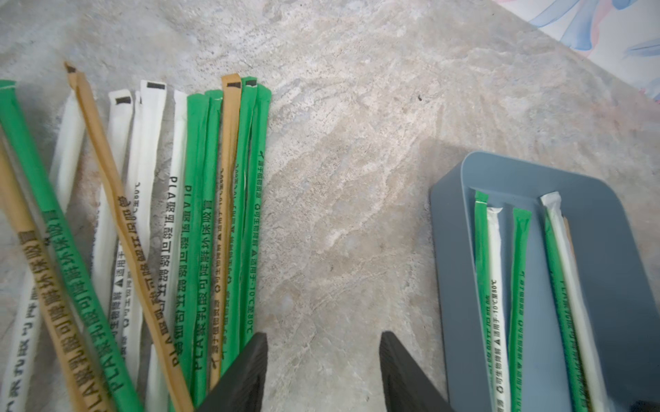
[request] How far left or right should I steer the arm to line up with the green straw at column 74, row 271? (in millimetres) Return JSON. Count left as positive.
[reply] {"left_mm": 126}
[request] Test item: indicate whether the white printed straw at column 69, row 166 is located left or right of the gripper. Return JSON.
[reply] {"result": "left"}
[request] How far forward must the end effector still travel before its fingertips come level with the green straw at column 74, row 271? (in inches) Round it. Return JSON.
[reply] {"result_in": 1}
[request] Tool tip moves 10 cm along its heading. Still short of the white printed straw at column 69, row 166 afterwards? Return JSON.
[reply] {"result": false}
